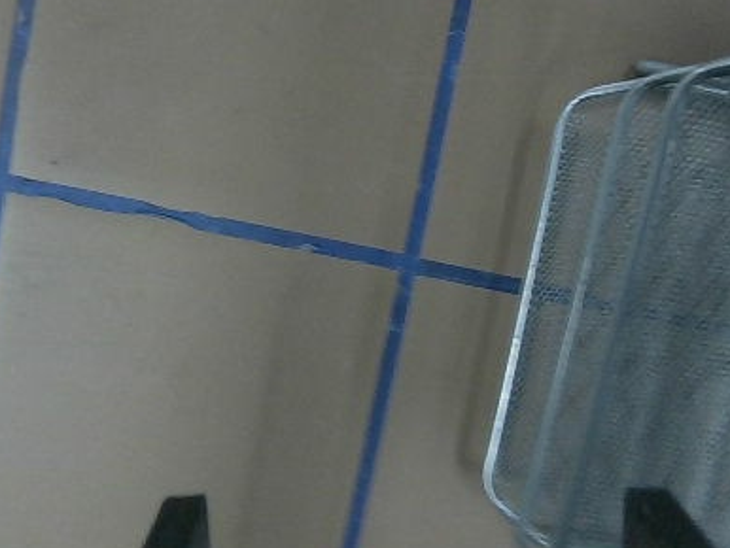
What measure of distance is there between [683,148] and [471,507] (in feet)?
0.806

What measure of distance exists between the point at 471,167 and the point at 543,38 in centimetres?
8.4

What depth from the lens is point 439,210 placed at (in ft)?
1.673

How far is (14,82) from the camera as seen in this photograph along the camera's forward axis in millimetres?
479

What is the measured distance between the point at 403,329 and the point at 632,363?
0.135m

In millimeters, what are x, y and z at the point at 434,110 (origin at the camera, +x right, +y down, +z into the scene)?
(40, -94, 500)

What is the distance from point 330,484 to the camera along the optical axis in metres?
0.532

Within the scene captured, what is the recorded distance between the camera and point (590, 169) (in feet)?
1.665

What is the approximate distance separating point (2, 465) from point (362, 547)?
21.6cm

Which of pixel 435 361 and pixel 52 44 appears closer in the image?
pixel 52 44

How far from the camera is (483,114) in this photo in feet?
1.650

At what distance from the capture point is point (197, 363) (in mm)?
514

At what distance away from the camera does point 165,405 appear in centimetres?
51.6

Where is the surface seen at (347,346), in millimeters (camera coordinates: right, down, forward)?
(-11, 42, 519)

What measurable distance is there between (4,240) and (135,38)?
136mm

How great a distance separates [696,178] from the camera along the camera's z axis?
503mm

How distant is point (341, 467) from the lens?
53.1 centimetres

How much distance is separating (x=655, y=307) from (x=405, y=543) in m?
0.205

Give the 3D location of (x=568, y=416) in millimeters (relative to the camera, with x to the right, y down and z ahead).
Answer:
(120, 84, 528)

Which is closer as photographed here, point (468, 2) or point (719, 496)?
point (468, 2)

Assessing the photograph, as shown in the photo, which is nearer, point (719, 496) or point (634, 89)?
point (634, 89)
